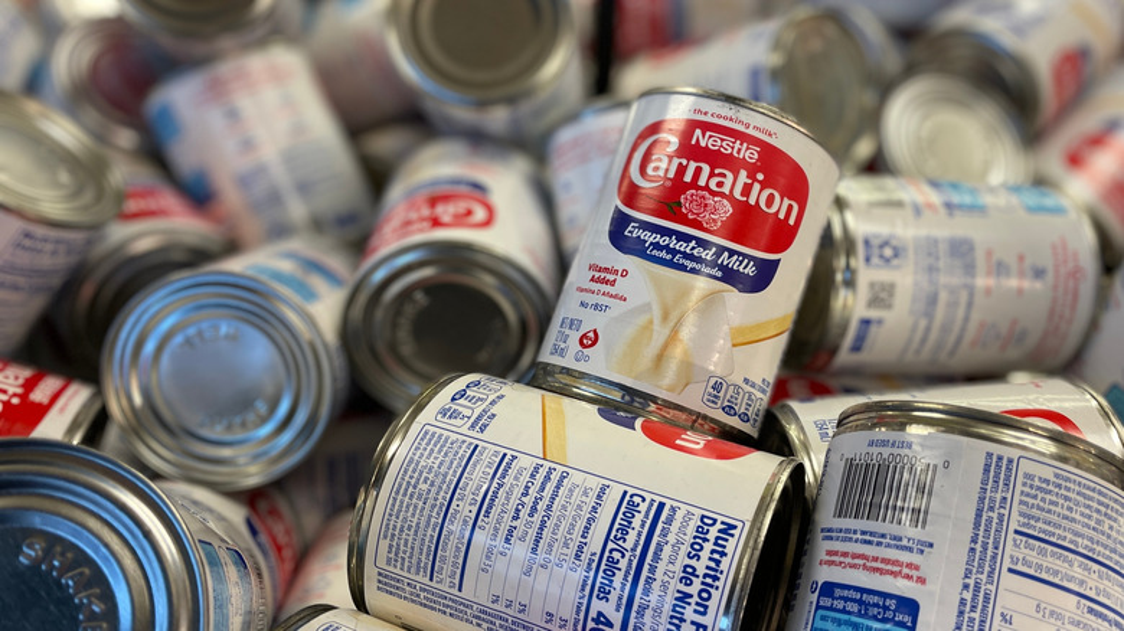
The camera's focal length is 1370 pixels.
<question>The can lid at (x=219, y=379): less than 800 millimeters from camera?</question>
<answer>yes</answer>
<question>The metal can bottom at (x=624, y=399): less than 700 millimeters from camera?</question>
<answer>yes</answer>
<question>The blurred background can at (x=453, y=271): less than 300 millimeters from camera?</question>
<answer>no</answer>
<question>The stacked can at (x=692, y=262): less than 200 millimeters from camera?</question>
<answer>no</answer>
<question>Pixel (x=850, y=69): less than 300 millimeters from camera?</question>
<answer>no</answer>
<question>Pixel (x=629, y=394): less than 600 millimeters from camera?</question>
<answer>yes</answer>
